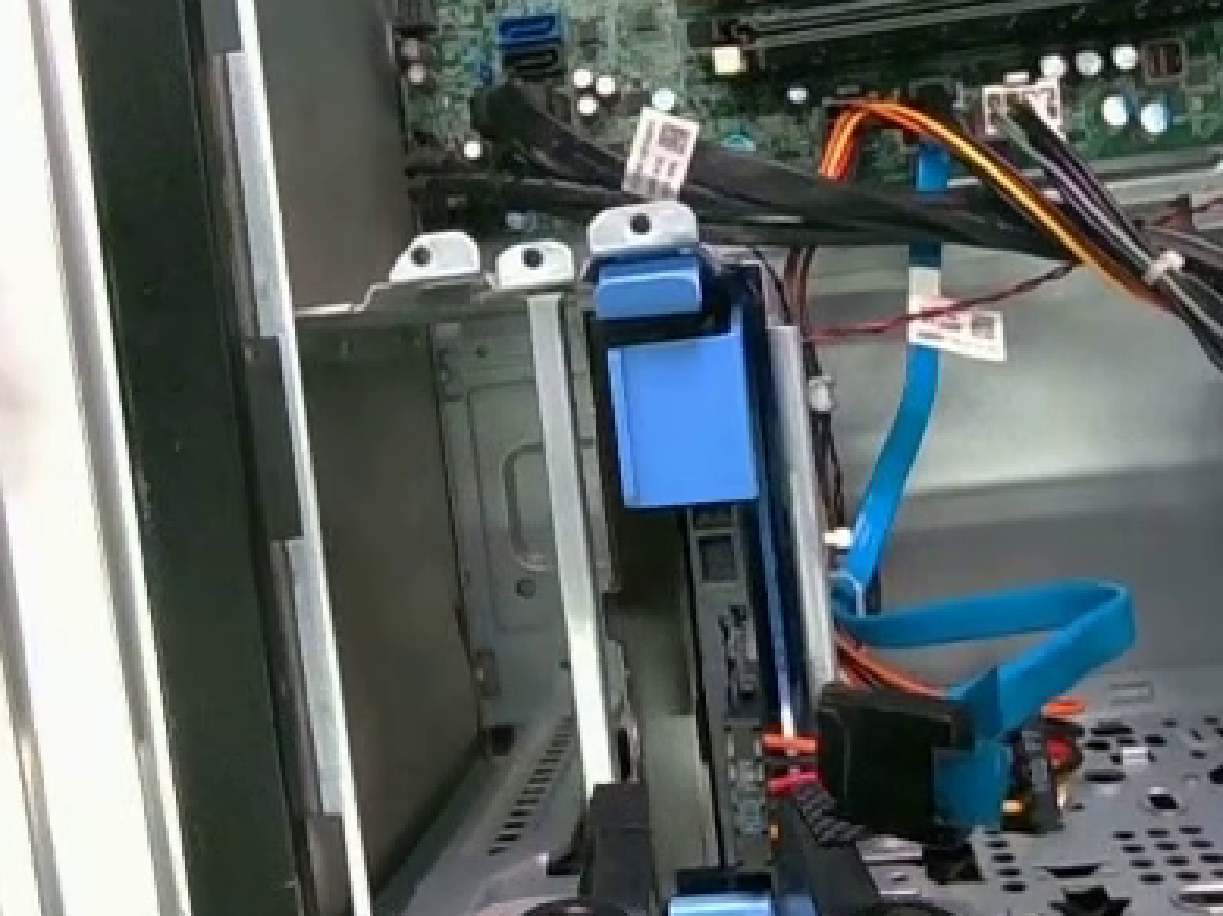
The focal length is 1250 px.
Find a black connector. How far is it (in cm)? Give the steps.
Location: (885, 741)
Edge pixels: (882, 833), (900, 693)
Span in pixels = √((900 - 882)² + (833 - 693)²) = 141 px
True span ≈ 1.4 cm
Distance from the camera = focal length × true span / span in pixels = 1250 × 1.4 / 141 = 12.4 cm
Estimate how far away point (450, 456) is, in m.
0.360
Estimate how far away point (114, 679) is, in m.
0.383
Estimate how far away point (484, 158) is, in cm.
33.4
